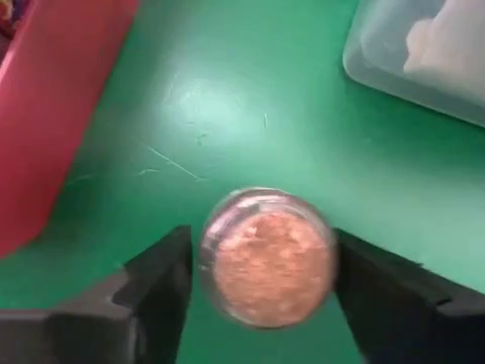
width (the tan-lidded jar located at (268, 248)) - 4.0 cm
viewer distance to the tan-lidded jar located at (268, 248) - 9.7 cm
